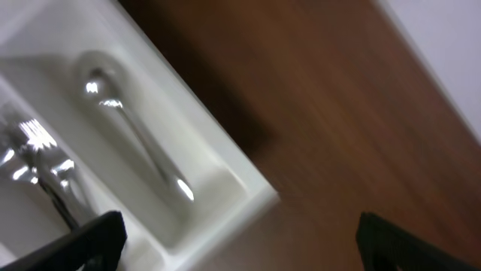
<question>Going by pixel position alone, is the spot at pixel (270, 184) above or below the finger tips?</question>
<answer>above</answer>
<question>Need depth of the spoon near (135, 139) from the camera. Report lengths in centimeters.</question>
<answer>26.6</answer>
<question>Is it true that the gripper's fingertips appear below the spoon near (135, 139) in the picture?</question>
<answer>yes</answer>
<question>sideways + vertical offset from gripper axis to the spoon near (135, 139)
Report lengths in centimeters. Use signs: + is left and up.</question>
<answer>[11.3, -4.4]</answer>
